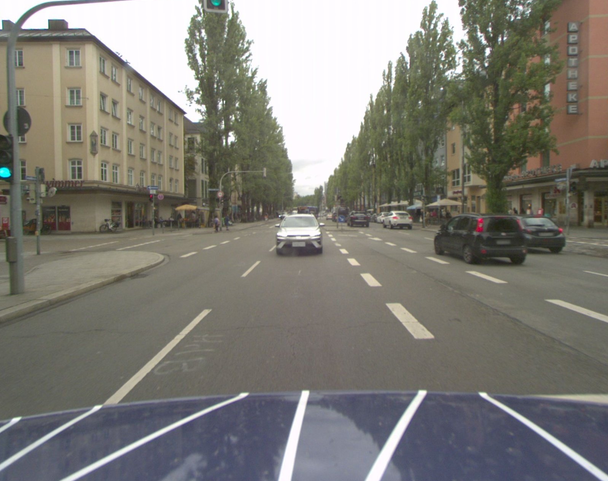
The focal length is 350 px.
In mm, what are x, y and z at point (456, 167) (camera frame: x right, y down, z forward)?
(21623, -10461, 48535)

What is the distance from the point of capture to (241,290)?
7981 millimetres

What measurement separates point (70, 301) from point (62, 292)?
926 mm

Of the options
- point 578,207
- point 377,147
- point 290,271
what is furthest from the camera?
point 377,147

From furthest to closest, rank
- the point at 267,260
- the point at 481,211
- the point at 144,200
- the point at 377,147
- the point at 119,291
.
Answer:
the point at 377,147 > the point at 481,211 > the point at 144,200 > the point at 267,260 > the point at 119,291

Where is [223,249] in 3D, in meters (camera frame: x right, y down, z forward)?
(-3.91, 0.39, 16.78)

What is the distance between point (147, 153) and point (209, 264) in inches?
1190

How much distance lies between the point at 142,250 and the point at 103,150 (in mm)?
17199

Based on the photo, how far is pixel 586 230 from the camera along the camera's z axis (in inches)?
950

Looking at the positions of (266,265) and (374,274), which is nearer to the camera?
(374,274)

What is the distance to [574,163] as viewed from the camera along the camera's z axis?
26.1 m

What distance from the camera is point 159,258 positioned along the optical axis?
13398 mm

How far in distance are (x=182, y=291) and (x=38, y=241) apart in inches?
872

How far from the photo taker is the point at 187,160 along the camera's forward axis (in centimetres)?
5162

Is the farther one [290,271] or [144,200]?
[144,200]

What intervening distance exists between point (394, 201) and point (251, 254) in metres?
58.1

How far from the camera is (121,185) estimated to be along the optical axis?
3192 cm

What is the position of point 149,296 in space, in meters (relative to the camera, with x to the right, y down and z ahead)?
(-3.34, 1.19, 7.59)

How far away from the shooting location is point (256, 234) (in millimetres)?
26399

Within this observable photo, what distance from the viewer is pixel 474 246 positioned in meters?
9.77

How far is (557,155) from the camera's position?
27984 mm

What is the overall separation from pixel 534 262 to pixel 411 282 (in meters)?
3.45
